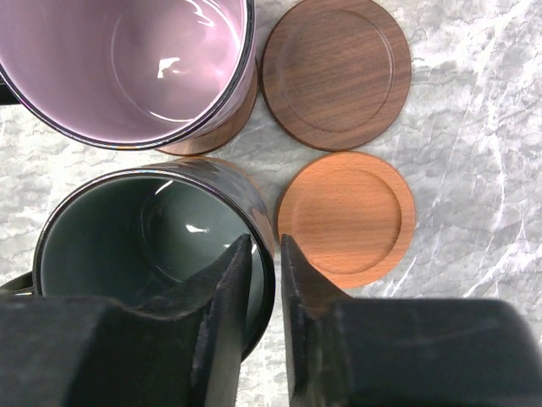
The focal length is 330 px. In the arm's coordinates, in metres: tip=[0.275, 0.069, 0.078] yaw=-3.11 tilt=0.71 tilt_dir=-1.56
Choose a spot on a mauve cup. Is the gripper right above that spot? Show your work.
Mauve cup: at (119, 74)
Spot straight below the gripper: (265, 243)
Offset right in the image: about -0.080 m
Offset up in the image: about 0.083 m
Image right, in the arm's axes = (cos(yaw), sin(yaw)) = (cos(-3.11), sin(-3.11)) = (-1.000, -0.032)
Image up, in the arm's axes = (-sin(yaw), cos(yaw)) = (0.032, -1.000)
Move = offset right * image right + offset up * image up = -0.080 * (-1.000, -0.032) + 0.083 * (0.032, -1.000) = (0.083, -0.080) m
New position = tip + move = (0.275, 0.069) + (0.083, -0.080) = (0.358, -0.011) m
Distance to move = sqrt(0.083^2 + (-0.080)^2) = 0.115 m
Lined up (within 0.02 m)? 0.115 >= 0.02, so no
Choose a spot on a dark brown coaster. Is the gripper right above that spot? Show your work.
Dark brown coaster: at (337, 69)
Spot straight below the gripper: (265, 243)
Offset right in the image: about 0.042 m
Offset up in the image: about 0.088 m
Image right, in the arm's axes = (cos(yaw), sin(yaw)) = (cos(-3.11), sin(-3.11)) = (-1.000, -0.032)
Image up, in the arm's axes = (-sin(yaw), cos(yaw)) = (0.032, -1.000)
Move = offset right * image right + offset up * image up = 0.042 * (-1.000, -0.032) + 0.088 * (0.032, -1.000) = (-0.039, -0.089) m
New position = tip + move = (0.275, 0.069) + (-0.039, -0.089) = (0.236, -0.020) m
Distance to move = sqrt((-0.039)^2 + (-0.089)^2) = 0.097 m
Lined up (within 0.02 m)? 0.097 >= 0.02, so no
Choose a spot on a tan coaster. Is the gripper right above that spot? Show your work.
Tan coaster: at (347, 209)
Spot straight below the gripper: (265, 243)
Offset right in the image: about 0.050 m
Offset up in the image: about 0.003 m
Image right, in the arm's axes = (cos(yaw), sin(yaw)) = (cos(-3.11), sin(-3.11)) = (-1.000, -0.032)
Image up, in the arm's axes = (-sin(yaw), cos(yaw)) = (0.032, -1.000)
Move = offset right * image right + offset up * image up = 0.050 * (-1.000, -0.032) + 0.003 * (0.032, -1.000) = (-0.050, -0.005) m
New position = tip + move = (0.275, 0.069) + (-0.050, -0.005) = (0.225, 0.064) m
Distance to move = sqrt((-0.050)^2 + (-0.005)^2) = 0.050 m
Lined up (within 0.02 m)? 0.050 >= 0.02, so no
